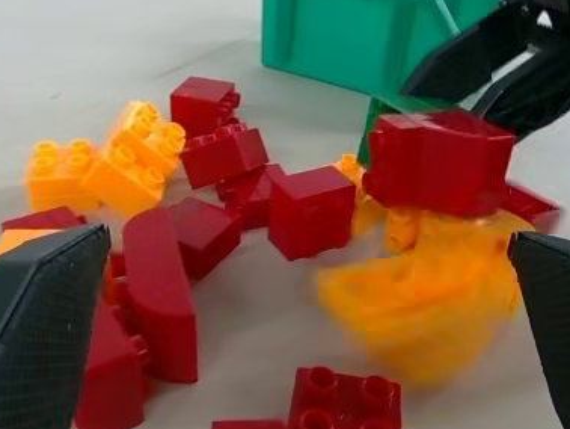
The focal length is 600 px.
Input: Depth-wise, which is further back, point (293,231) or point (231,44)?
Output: point (231,44)
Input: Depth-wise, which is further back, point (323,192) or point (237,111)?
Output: point (237,111)
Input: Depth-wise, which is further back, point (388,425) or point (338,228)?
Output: point (338,228)
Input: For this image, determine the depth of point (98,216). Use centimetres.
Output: 27 centimetres
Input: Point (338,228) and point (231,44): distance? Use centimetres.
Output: 31 centimetres
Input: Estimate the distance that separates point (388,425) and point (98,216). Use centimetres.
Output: 17 centimetres
